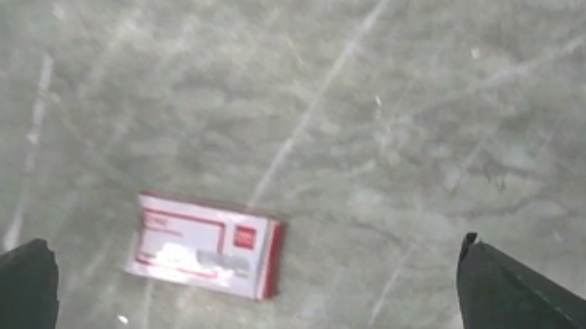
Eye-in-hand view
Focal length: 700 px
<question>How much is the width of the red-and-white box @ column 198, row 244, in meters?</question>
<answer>0.04 m.</answer>
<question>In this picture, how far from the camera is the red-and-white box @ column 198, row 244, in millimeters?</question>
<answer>332 mm.</answer>
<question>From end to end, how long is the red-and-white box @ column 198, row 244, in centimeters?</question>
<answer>7 cm.</answer>
